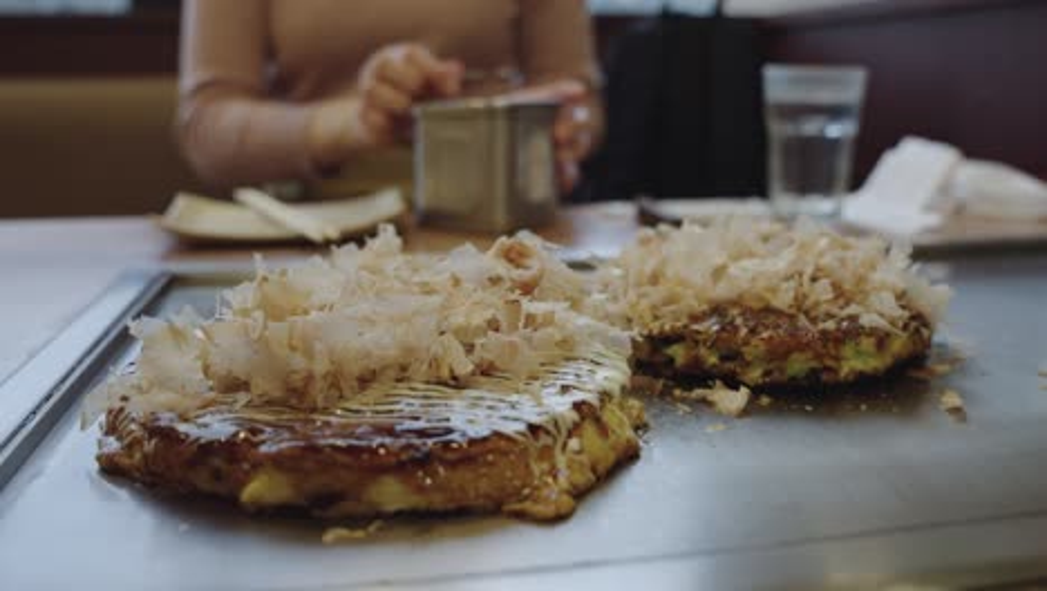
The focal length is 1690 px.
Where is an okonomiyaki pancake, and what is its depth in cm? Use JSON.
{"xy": [381, 386], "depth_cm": 69.1}
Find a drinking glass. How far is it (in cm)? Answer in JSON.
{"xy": [810, 135], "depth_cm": 111.7}
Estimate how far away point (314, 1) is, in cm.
122.3
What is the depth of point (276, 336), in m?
0.677
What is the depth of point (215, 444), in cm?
66.2
